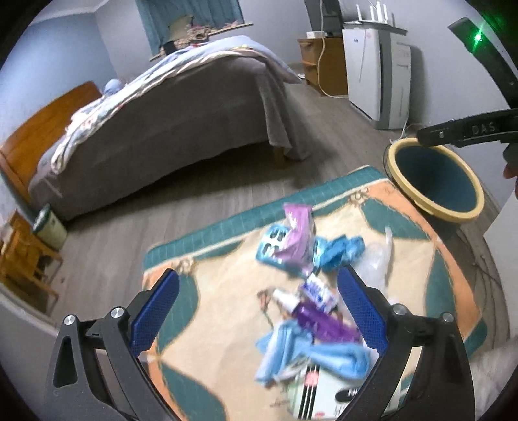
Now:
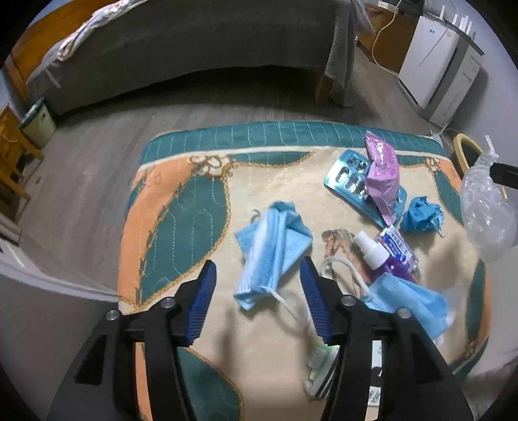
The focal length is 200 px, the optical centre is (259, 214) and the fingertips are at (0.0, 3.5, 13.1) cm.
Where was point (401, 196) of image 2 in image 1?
[321, 244]
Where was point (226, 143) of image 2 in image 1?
[190, 248]
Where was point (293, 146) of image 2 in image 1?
[231, 238]
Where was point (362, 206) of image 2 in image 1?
[285, 266]
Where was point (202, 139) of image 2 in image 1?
[176, 248]
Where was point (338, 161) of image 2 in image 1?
[263, 238]
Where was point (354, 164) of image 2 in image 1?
[276, 236]
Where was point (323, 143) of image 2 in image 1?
[251, 228]
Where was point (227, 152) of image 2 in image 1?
[191, 255]
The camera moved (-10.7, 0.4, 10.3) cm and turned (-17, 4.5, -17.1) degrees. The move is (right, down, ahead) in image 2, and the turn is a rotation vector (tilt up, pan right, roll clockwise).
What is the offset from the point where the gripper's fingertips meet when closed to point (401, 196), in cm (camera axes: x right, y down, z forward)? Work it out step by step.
In image 1: (321, 244)
Lens distortion: too large to triangulate
Estimated depth ≈ 19.4 cm
Right of the camera ≈ 17.0 cm
Down from the camera ≈ -2.2 cm
Offset = (right, down, depth) − fingertips = (17.0, -2.2, 19.4) − (0.0, 3.5, 13.1) = (17.0, -5.7, 6.3) cm
Between the fingers? no
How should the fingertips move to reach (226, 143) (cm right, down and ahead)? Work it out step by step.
In image 1: (190, 248)
Lens distortion: too large to triangulate
Estimated depth ≈ 21.7 cm
Right of the camera ≈ -3.8 cm
Down from the camera ≈ -8.1 cm
Offset = (right, down, depth) − fingertips = (-3.8, -8.1, 21.7) − (0.0, 3.5, 13.1) = (-3.8, -11.6, 8.6) cm
Between the fingers? no
